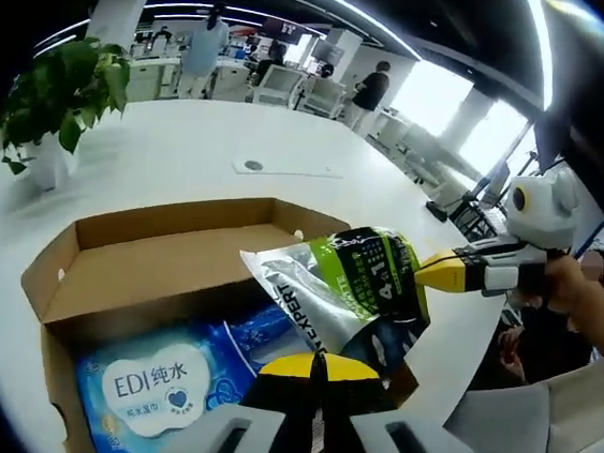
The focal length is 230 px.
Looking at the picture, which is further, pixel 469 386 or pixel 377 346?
pixel 469 386

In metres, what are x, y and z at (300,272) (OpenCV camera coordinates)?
(-0.001, 0.031, 0.152)

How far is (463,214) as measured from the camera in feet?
2.891

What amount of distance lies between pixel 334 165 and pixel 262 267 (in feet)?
1.833

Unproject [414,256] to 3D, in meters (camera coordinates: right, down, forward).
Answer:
(0.104, 0.026, 0.190)

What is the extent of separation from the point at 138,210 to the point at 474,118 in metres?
5.134

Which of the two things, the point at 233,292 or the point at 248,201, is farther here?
the point at 248,201

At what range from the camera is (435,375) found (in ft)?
0.799

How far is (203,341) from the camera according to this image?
6.33 inches

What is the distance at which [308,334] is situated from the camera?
124mm

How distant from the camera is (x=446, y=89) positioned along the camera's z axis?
11.286 ft

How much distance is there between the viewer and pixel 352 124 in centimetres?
330.7

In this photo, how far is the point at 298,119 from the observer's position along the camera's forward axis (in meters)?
0.909

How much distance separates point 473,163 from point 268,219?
4607 mm

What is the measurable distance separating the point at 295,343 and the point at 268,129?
2.188 ft

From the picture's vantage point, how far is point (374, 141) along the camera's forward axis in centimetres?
431.4

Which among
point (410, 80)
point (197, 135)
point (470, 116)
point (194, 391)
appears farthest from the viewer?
point (410, 80)

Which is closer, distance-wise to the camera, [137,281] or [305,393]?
[305,393]

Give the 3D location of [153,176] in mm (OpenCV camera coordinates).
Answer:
(-280, -102, 355)

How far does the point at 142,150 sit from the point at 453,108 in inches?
202.49

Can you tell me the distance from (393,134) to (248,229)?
4.651m

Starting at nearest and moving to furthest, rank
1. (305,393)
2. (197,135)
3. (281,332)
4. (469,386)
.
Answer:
(305,393), (281,332), (469,386), (197,135)

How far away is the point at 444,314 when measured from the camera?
351 mm
